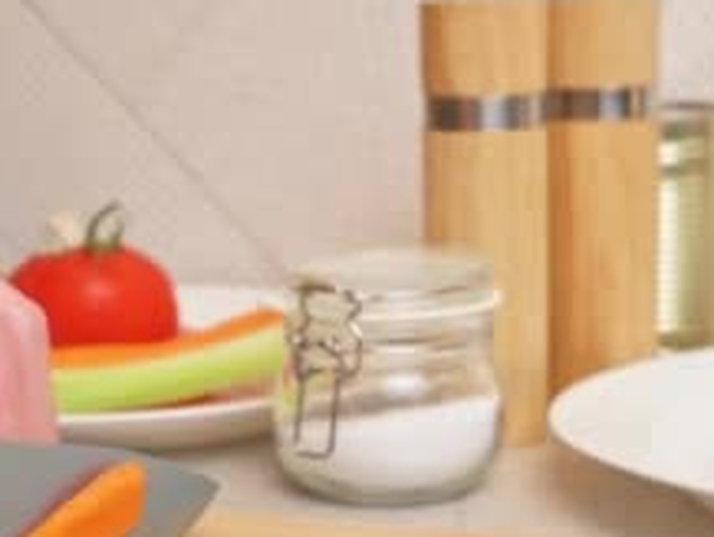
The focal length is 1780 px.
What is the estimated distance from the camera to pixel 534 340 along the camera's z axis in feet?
3.41

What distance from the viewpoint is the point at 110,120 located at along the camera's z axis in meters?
1.33

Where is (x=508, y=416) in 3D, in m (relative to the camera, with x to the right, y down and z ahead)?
(0.09, 0.09, 1.04)

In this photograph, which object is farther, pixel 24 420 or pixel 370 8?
pixel 370 8

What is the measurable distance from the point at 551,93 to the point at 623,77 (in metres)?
0.04

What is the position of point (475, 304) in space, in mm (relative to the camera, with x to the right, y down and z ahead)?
(60, 19, 936)

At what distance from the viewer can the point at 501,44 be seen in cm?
100

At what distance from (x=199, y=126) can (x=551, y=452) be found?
41cm

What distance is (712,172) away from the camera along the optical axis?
3.66 feet

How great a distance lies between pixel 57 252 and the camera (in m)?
1.20

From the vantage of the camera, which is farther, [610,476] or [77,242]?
[77,242]

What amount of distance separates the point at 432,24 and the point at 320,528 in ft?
1.01

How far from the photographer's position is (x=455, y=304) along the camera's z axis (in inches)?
36.6

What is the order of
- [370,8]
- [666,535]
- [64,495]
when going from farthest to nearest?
[370,8], [666,535], [64,495]

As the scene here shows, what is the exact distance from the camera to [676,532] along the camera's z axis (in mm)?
892

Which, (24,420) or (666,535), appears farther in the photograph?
(666,535)

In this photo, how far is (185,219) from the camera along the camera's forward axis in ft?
4.37

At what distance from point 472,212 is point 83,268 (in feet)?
0.88

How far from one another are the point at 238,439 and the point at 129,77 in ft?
1.15

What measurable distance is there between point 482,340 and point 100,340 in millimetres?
278

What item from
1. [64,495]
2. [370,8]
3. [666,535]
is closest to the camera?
[64,495]

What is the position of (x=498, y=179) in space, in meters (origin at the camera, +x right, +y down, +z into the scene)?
(0.08, -0.05, 1.02)

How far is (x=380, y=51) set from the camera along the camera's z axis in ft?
4.08
